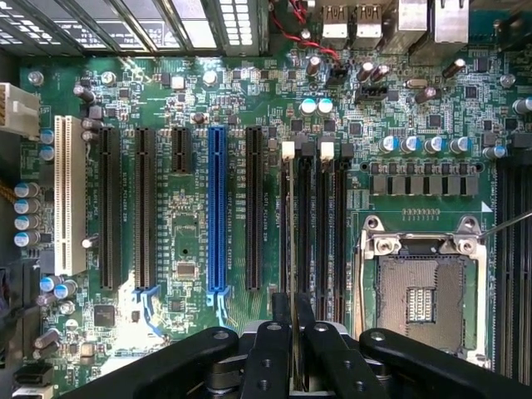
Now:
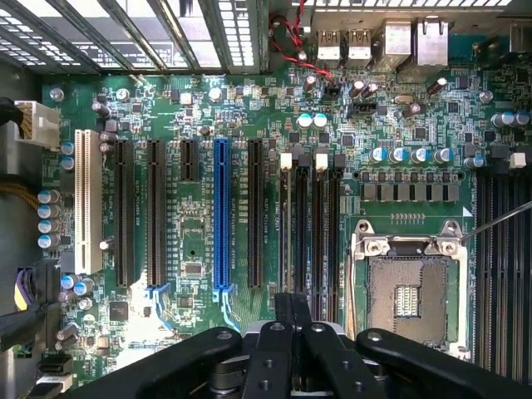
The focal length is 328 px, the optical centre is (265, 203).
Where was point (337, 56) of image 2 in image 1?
[344, 35]
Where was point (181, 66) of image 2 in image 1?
[173, 46]
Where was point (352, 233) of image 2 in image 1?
[360, 230]
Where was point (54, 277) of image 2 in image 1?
[32, 278]
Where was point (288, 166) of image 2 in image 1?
[291, 156]
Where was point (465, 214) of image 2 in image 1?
[484, 209]
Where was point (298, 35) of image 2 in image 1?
[302, 10]
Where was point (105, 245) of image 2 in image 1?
[89, 243]
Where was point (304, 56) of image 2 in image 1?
[308, 35]
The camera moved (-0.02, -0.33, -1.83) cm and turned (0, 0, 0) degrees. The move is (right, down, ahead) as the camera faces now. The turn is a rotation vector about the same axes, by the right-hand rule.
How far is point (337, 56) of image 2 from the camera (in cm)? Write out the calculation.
In image 1: (344, 35)
Lens distortion: small
With the camera's turn undone = (344, 35) rotated by (0, 0, 0) degrees = (344, 35)
Parallax in y = 35 - 56 = -21 px
Pixels from centre = 35 - 203 = -168 px
Depth = (focal length * move down - pixels from centre * move ahead) / parallax = (328 * (-0.33) - (-168) * (-1.83)) / (-21) = (-108.24 - 307.44) / (-21) = -415.68 / (-21) = 19.8 cm
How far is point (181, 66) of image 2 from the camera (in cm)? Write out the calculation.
In image 1: (173, 46)
Lens distortion: small
With the camera's turn undone = (173, 46) rotated by (0, 0, 0) degrees = (173, 46)
Parallax in y = 46 - 66 = -20 px
Pixels from centre = 46 - 203 = -157 px
Depth = (focal length * move down - pixels from centre * move ahead) / parallax = (328 * (-0.33) - (-157) * (-1.83)) / (-20) = (-108.24 - 287.31) / (-20) = -395.55 / (-20) = 19.8 cm
